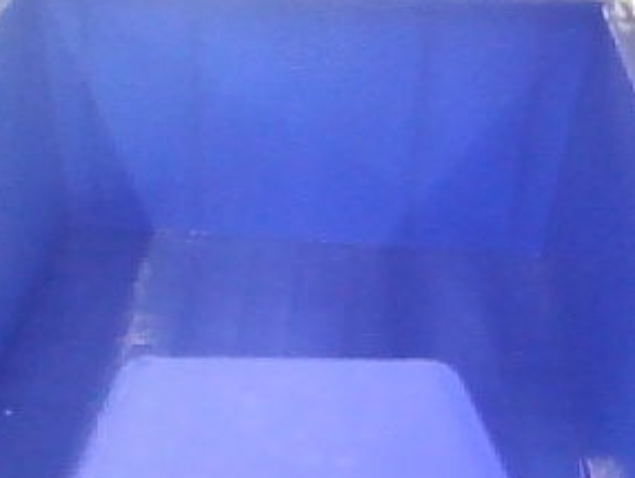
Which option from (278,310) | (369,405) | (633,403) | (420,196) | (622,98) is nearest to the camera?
(369,405)

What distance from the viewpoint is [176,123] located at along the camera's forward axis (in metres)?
0.677

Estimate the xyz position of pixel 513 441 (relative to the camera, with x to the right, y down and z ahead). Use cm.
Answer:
(9.9, 10.2, 55.3)

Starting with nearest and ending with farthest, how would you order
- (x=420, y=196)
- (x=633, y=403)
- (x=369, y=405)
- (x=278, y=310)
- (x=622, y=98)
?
(x=369, y=405) < (x=633, y=403) < (x=622, y=98) < (x=278, y=310) < (x=420, y=196)

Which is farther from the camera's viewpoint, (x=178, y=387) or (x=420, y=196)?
(x=420, y=196)

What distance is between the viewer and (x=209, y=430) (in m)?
0.096

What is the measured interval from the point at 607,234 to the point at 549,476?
12.3cm

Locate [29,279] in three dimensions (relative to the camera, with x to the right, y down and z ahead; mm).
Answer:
(-164, 23, 626)

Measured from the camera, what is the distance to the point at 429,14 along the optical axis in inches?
25.22

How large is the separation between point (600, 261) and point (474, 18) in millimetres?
168

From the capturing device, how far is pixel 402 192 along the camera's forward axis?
0.690 m

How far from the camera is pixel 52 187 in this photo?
666mm

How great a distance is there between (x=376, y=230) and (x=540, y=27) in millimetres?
157

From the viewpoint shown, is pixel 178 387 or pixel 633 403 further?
pixel 633 403

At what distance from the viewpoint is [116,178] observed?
27.33 inches

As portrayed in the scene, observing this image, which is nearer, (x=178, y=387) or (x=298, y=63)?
(x=178, y=387)

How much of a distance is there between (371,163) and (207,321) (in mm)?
145

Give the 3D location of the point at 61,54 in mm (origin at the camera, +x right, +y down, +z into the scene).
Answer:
(-151, -108, 655)

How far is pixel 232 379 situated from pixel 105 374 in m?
0.491

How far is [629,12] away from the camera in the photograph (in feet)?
2.033

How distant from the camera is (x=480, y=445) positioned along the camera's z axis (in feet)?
0.318

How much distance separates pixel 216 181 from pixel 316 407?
1.966ft

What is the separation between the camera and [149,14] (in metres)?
0.648
